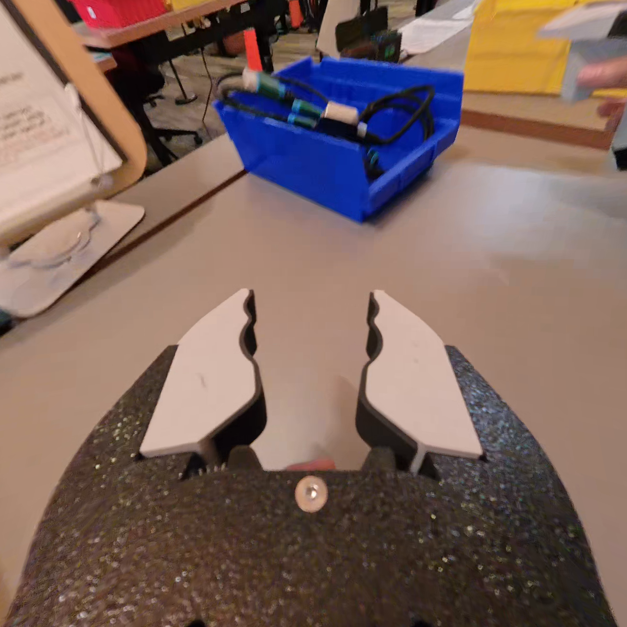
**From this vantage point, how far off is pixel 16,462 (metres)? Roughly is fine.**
Approx. 0.24m

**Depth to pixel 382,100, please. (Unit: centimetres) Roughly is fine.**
Approx. 39cm

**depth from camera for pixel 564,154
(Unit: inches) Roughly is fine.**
Approx. 15in

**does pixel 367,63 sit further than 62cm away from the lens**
Nope

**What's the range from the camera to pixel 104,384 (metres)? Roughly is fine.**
Approx. 0.27m

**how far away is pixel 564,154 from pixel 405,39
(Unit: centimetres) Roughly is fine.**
Approx. 63cm

